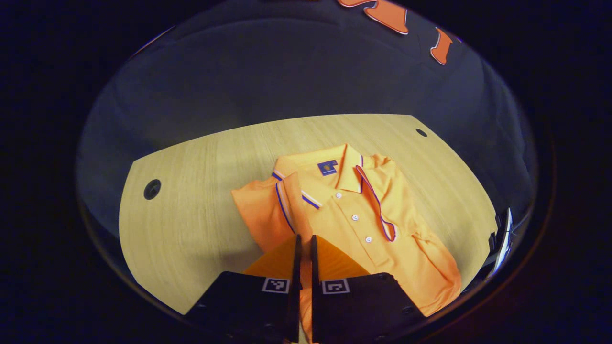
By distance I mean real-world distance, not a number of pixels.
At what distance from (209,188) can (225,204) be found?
49 mm

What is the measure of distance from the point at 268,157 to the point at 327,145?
0.128 metres

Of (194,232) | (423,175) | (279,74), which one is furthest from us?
(423,175)

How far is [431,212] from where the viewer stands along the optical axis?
0.228 meters

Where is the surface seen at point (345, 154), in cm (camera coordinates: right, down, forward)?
(7.7, -4.6, 28.3)

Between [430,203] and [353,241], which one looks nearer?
[353,241]

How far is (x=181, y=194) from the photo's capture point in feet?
0.661

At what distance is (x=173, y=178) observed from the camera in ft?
0.713

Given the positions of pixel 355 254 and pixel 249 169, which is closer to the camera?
pixel 355 254

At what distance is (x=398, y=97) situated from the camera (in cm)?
39.9

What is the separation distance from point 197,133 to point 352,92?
420 mm

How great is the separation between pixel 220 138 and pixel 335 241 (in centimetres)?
32.4

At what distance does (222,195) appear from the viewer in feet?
0.702

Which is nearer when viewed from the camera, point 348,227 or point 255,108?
point 348,227

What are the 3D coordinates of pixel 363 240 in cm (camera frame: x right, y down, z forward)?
(8.1, 10.3, 18.6)

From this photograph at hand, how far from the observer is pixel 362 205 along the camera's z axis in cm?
22.2

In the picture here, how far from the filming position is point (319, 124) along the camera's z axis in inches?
14.43

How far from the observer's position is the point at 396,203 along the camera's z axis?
0.219 metres

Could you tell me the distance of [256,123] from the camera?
1.142 ft

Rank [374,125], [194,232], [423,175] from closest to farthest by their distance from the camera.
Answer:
1. [194,232]
2. [423,175]
3. [374,125]

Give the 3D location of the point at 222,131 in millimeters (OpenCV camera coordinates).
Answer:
(-206, -125, 322)

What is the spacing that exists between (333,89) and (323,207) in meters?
0.320

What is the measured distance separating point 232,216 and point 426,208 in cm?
35.3
